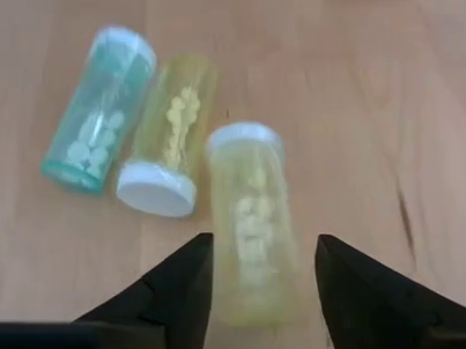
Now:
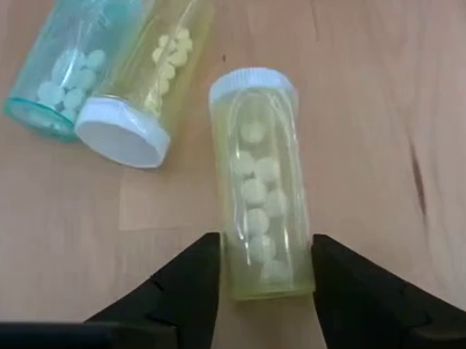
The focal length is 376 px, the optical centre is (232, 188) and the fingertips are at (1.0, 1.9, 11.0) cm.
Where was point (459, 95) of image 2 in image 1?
[440, 141]
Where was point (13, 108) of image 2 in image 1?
[48, 169]
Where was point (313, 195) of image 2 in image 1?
[310, 235]
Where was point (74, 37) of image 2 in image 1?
[99, 104]
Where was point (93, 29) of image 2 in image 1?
[114, 97]
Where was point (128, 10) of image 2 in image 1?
[144, 78]
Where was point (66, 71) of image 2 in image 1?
[92, 133]
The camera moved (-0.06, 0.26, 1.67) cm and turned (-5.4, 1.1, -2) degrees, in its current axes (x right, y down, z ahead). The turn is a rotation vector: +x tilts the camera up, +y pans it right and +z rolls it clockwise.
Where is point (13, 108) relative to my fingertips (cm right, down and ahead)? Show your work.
In image 1: (48, 169)
Lens distortion: small
With the camera's turn undone = (48, 169) rotated by (5.4, -1.1, 2) degrees = (38, 126)
Shift in x = 38 - 13 = 25 px
Pixels from centre = 38 - 232 = -194 px
Depth = (focal length · move right - pixels from centre · move ahead) / shift = (376 · (-0.06) - (-194) · 1.67) / 25 = (-22.56 - (-323.98)) / 25 = 301.42 / 25 = 12.1 cm
Right of the camera = (x - centre x) · depth / focal length = (13 - 232) · 12.1 / 376 = -7.0 cm
Down from the camera = (y - centre y) · depth / focal length = (108 - 188) · 12.1 / 376 = -2.6 cm
From the fingertips = (right, down, depth) - fingertips = (-7.0, -2.6, 12.1) - (1.0, 1.9, 11.0) = (-8.0, -4.5, 1.1) cm
Between the fingers? no
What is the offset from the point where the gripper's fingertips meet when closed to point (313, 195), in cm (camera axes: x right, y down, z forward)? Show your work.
In image 1: (310, 235)
Lens distortion: small
With the camera's turn undone = (310, 235) rotated by (5.4, -1.1, 2) degrees = (301, 202)
Shift in x = 301 - 313 = -12 px
Pixels from centre = 301 - 232 = 69 px
Depth = (focal length · move right - pixels from centre · move ahead) / shift = (376 · (-0.06) - 69 · 1.67) / (-12) = (-22.56 - 115.23) / (-12) = -137.79 / (-12) = 11.5 cm
Right of the camera = (x - centre x) · depth / focal length = (313 - 232) · 11.5 / 376 = 2.5 cm
Down from the camera = (y - centre y) · depth / focal length = (195 - 188) · 11.5 / 376 = 0.2 cm
From the fingertips = (right, down, depth) - fingertips = (2.5, 0.2, 11.5) - (1.0, 1.9, 11.0) = (1.5, -1.7, 0.5) cm
Between the fingers? maybe
